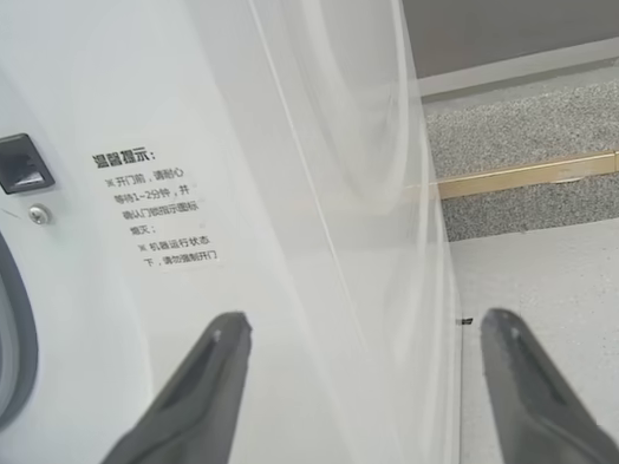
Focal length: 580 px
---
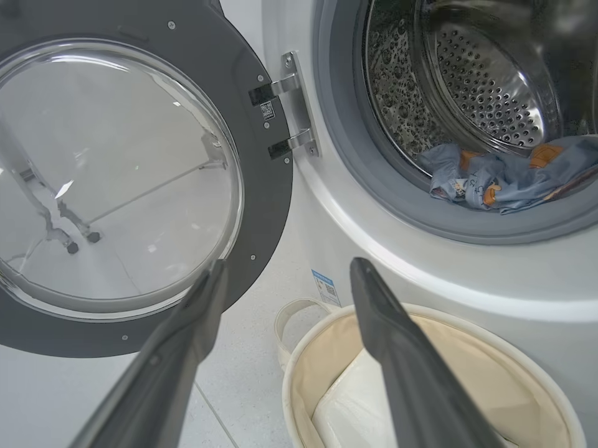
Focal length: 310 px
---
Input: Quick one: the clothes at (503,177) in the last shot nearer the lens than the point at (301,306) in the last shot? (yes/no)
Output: Yes.
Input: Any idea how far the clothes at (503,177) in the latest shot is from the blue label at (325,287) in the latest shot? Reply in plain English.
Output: The 3D distance between the clothes at (503,177) in the latest shot and the blue label at (325,287) in the latest shot comes to 39.0 centimetres.
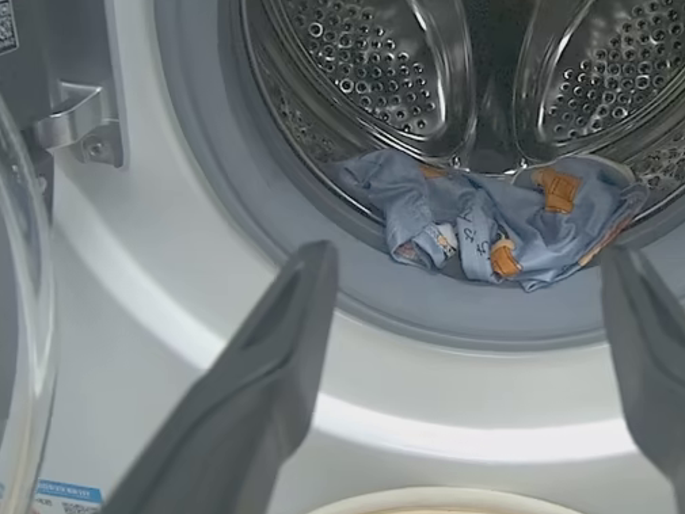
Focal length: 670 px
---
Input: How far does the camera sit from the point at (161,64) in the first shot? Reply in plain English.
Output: The distance from the camera to the point at (161,64) in the first shot is 18.3 centimetres.
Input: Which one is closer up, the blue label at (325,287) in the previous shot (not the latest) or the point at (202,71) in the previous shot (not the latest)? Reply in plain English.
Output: Between the point at (202,71) in the previous shot (not the latest) and the blue label at (325,287) in the previous shot (not the latest), the nearer to the camera turns out to be the point at (202,71) in the previous shot (not the latest).
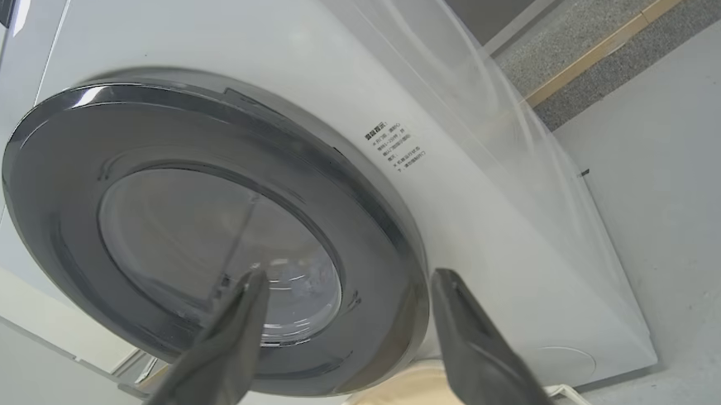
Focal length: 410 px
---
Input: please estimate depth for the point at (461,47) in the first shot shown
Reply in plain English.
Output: From the lens, the point at (461,47) in the first shot shown is about 108.1 centimetres away.
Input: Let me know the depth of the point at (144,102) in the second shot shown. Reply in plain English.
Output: The point at (144,102) in the second shot shown is at a depth of 32.9 centimetres.
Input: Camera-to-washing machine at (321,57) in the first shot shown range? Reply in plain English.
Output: The depth of the washing machine at (321,57) in the first shot shown is 28.5 centimetres.
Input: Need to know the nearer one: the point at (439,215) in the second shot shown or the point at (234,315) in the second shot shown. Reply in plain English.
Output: Between the point at (439,215) in the second shot shown and the point at (234,315) in the second shot shown, the one closer to the camera is the point at (439,215) in the second shot shown.
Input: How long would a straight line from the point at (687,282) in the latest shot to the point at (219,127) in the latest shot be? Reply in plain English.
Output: The distance separating the point at (687,282) in the latest shot and the point at (219,127) in the latest shot is roughly 61.5 centimetres.
